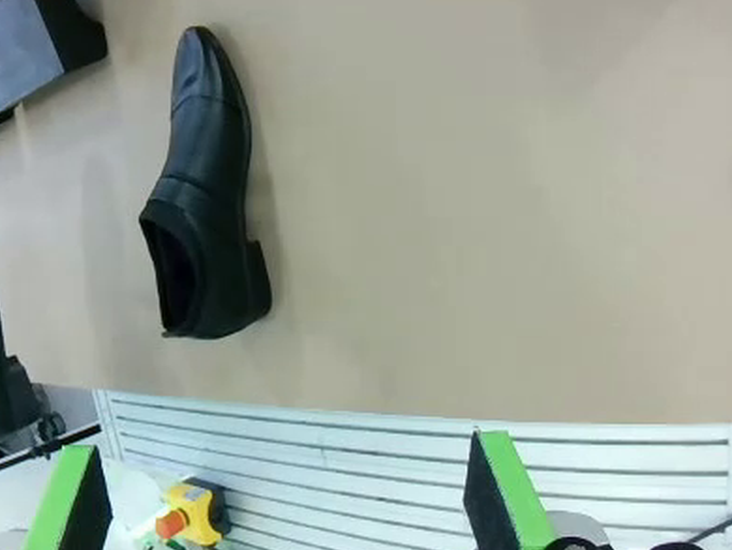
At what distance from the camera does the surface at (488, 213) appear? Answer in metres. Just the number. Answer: 0.471
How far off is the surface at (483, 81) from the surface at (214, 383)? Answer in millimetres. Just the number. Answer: 417
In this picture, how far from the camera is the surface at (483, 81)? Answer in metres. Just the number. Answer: 0.448
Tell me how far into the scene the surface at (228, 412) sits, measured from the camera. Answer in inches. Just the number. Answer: 35.7
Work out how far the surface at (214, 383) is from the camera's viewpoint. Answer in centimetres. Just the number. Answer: 68.9
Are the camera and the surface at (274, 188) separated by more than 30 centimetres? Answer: yes
